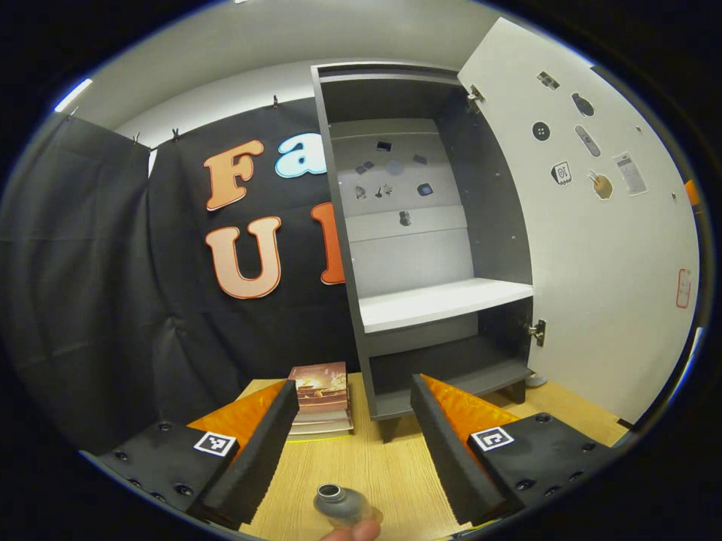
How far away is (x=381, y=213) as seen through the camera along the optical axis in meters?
0.651

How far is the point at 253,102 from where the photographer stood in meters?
0.825

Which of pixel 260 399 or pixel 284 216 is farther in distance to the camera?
pixel 284 216

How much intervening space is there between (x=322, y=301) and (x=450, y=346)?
0.454 m

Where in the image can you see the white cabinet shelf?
(441, 300)

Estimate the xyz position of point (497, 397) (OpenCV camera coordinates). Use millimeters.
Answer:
(357, 365, 464)

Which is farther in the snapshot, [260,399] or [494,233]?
[494,233]

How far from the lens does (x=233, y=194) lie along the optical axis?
0.813m

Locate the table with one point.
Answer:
(387,465)

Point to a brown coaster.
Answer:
(377, 516)

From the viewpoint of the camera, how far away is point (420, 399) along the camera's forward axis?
0.384 ft

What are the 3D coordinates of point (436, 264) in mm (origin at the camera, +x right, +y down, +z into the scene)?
(216, -21, 664)

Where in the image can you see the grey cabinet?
(350, 225)

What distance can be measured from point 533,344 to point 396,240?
45.9 cm

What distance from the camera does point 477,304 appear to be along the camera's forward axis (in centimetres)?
37.4

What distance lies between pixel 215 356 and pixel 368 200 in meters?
0.913

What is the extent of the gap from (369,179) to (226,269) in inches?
24.89

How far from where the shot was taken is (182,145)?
768mm

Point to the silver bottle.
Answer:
(338, 501)

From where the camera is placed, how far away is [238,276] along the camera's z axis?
2.669ft

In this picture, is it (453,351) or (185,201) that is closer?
(453,351)

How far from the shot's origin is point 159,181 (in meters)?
0.751
